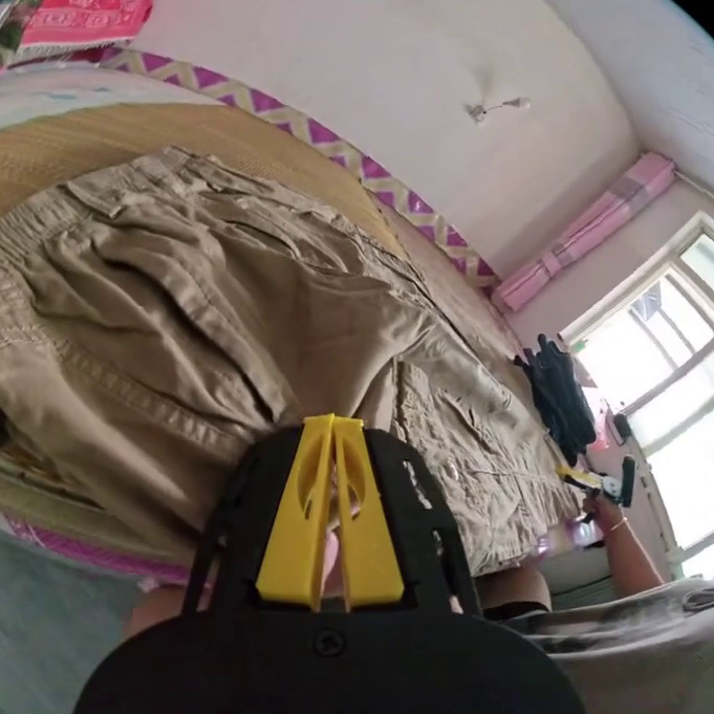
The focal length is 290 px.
less depth (the spot at 513,235 vs the spot at 576,458) - The spot at 576,458.
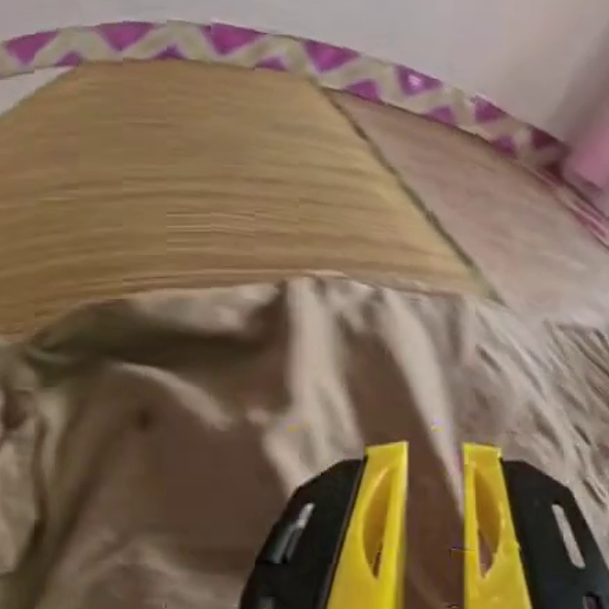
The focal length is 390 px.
less depth (the spot at 185,600 vs the spot at 536,298) - The spot at 185,600.
